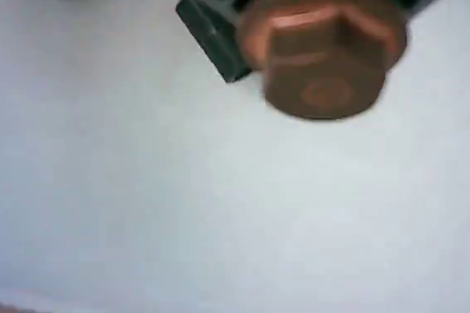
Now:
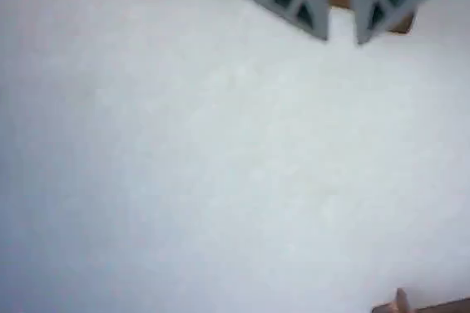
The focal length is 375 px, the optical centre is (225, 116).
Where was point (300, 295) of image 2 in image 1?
[165, 246]
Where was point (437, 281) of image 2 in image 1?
[244, 253]
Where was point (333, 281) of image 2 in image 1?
[186, 241]
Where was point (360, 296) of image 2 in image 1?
[198, 252]
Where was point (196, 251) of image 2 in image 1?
[108, 209]
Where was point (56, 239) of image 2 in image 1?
[16, 183]
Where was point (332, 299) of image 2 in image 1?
[182, 251]
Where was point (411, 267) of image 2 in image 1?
[232, 242]
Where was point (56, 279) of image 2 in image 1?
[12, 209]
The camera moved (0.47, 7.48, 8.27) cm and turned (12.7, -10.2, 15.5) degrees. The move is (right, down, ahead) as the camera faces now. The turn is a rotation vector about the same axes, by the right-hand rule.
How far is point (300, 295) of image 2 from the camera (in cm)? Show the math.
In image 1: (165, 246)
Lens distortion: small
With the camera's turn undone = (165, 246) rotated by (-12.7, 10.2, -15.5) degrees = (282, 351)
Parallax in y = 351 - 295 = 56 px
Pixels from centre = 351 - 116 = 235 px
Depth = (focal length * move down - pixels from centre * move ahead) / parallax = (375 * 7.48 - 235 * 8.27) / 56 = (2805 - 1943.45) / 56 = 861.55 / 56 = 15.4 cm
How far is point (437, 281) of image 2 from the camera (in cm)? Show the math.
In image 1: (244, 253)
Lens distortion: small
With the camera's turn undone = (244, 253) rotated by (-12.7, 10.2, -15.5) degrees = (373, 342)
Parallax in x = 373 - 437 = -64 px
Pixels from centre = 373 - 225 = 148 px
Depth = (focal length * move right - pixels from centre * move ahead) / parallax = (375 * 0.47 - 148 * 8.27) / (-64) = (176.25 - 1223.96) / (-64) = -1047.71 / (-64) = 16.4 cm
